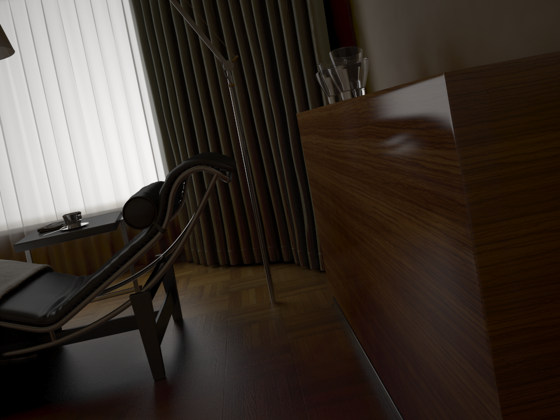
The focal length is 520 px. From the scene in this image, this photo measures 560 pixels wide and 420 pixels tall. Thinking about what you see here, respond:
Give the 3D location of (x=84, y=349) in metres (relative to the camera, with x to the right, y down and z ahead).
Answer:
(-0.91, 0.65, 2.50)

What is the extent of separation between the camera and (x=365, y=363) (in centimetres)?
185

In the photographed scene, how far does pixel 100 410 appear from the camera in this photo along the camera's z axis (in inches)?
74.7

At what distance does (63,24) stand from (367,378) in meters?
3.15

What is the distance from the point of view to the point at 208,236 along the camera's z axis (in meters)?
3.49

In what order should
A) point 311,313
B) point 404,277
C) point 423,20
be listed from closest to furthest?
point 404,277 → point 423,20 → point 311,313

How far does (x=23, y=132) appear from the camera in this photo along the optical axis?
144 inches

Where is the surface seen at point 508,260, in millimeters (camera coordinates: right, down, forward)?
(300, 65, 684)

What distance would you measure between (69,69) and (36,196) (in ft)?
3.08

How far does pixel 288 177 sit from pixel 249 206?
41 cm

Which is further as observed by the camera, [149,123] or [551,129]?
[149,123]

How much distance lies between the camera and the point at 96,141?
12.1 ft

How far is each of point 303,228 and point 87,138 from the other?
5.71 feet

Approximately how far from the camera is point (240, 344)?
221cm

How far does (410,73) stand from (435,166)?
1371 millimetres

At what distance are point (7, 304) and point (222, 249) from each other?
1.55 metres

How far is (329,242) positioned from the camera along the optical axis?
2.08m

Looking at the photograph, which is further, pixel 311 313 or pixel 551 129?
pixel 311 313

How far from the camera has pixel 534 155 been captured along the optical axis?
0.67m

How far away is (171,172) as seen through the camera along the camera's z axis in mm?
1970

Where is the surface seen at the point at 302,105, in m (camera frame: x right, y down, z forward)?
(0.12, -0.57, 2.76)

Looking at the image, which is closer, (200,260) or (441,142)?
(441,142)

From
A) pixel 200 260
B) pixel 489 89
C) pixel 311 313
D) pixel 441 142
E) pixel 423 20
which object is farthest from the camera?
pixel 200 260
